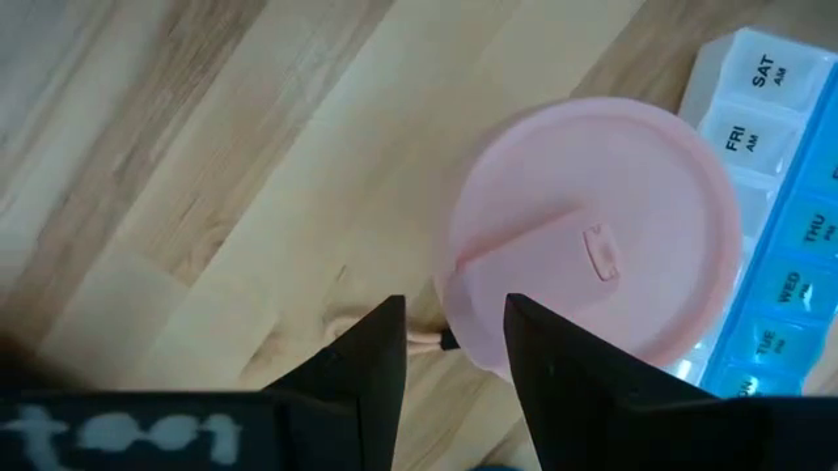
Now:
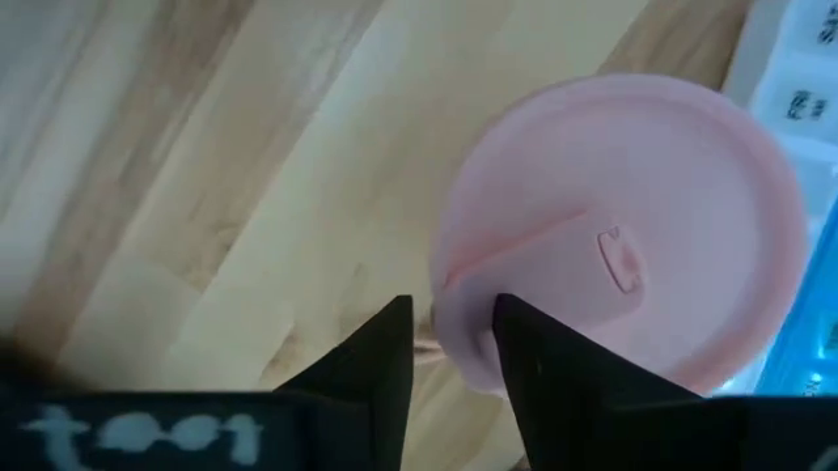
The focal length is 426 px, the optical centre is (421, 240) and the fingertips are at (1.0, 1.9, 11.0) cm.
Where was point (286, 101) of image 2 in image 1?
[281, 110]
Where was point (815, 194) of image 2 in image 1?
[750, 214]
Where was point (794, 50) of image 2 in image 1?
[732, 90]
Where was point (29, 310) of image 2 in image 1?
[13, 301]
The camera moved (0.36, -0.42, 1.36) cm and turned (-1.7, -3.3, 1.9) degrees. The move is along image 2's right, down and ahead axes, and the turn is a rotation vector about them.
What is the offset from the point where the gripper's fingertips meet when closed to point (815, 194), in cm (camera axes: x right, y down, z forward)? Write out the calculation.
Same point in image 1: (750, 214)
Lens distortion: small
Corrected for the turn = (750, 214) rotated by (1.7, 3.3, -1.9) degrees = (791, 188)
Parallax in x = 791 − 815 = -24 px
Pixels from centre = 791 − 421 = 370 px
Depth = (focal length × move right − pixels from centre × move ahead) ÷ parallax = (426 × 0.36 − 370 × 1.36) ÷ (-24) = (153.36 − 503.2) ÷ (-24) = -349.84 ÷ (-24) = 14.6 cm
Right of the camera ≈ 13.7 cm
Down from the camera ≈ -1.6 cm
Offset = (right, down, depth) − fingertips = (13.7, -1.6, 14.6) − (1.0, 1.9, 11.0) = (12.7, -3.5, 3.6) cm
Is that point where the fingertips would close? no
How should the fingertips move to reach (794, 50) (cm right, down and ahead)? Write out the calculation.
Same point in image 1: (732, 90)
Lens distortion: small
Corrected for the turn = (732, 90) rotated by (1.7, 3.3, -1.9) degrees = (770, 57)
Parallax in x = 770 − 794 = -24 px
Pixels from centre = 770 − 421 = 349 px
Depth = (focal length × move right − pixels from centre × move ahead) ÷ parallax = (426 × 0.36 − 349 × 1.36) ÷ (-24) = (153.36 − 474.64) ÷ (-24) = -321.28 ÷ (-24) = 13.4 cm
Right of the camera ≈ 11.9 cm
Down from the camera ≈ -6.1 cm
Offset = (right, down, depth) − fingertips = (11.9, -6.1, 13.4) − (1.0, 1.9, 11.0) = (10.9, -8.0, 2.4) cm
Is that point where the fingertips would close? no
